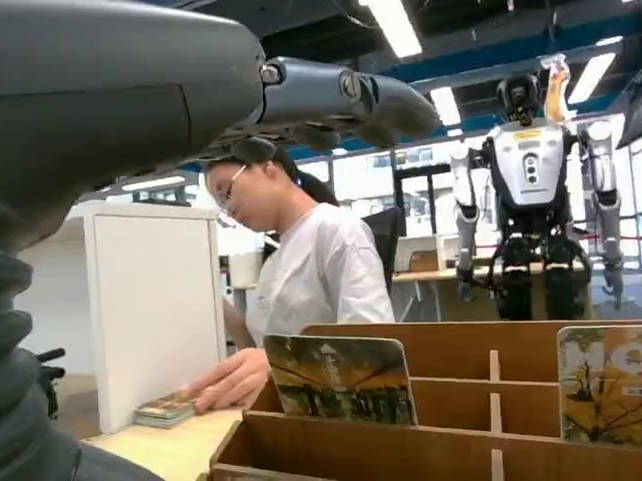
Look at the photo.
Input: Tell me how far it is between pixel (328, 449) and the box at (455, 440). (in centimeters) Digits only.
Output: 4.5
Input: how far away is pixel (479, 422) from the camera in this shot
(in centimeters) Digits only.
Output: 14.7
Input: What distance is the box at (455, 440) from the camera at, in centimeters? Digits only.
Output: 12.8
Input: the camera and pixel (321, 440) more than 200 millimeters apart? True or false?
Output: false
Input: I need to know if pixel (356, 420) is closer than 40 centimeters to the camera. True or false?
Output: true
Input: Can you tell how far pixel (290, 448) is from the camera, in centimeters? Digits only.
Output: 15.6
